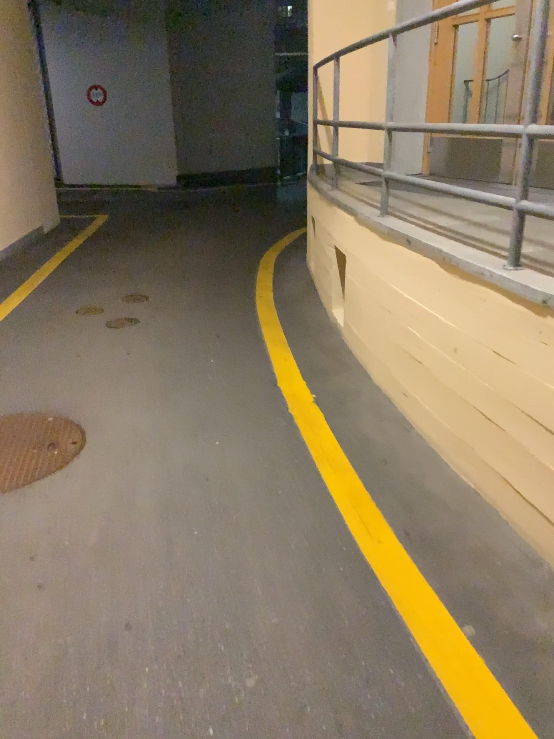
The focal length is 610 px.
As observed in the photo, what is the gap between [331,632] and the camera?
6.13ft

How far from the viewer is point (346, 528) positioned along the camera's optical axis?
234 centimetres

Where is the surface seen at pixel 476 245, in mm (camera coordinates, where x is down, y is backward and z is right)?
(-489, -2588, 845)

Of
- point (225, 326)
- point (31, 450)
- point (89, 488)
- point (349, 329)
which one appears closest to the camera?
point (89, 488)

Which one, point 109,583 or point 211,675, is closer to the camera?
point 211,675

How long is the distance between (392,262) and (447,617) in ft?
6.01

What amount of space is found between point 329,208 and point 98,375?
6.76 ft

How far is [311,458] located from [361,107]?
265 centimetres

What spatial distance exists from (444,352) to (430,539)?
83 centimetres

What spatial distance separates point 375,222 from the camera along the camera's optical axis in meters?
3.38

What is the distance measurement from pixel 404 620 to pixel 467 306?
3.99 ft

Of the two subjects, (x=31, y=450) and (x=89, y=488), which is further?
(x=31, y=450)

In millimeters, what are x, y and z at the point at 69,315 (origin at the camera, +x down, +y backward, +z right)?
(-365, -4797, -1616)

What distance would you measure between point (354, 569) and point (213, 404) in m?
1.45

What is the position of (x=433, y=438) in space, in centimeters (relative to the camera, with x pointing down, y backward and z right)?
(36, -283, 73)

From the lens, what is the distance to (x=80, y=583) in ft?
6.86

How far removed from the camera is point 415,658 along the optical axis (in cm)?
177

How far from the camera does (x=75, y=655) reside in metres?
1.81

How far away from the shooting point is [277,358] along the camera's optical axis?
11.7 ft

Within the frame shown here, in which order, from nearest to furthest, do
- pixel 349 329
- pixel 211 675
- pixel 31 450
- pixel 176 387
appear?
pixel 211 675 → pixel 31 450 → pixel 176 387 → pixel 349 329

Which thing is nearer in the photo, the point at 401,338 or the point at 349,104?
the point at 401,338

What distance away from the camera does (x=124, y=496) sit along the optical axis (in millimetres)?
2566

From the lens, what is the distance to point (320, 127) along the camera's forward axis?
4.62 meters
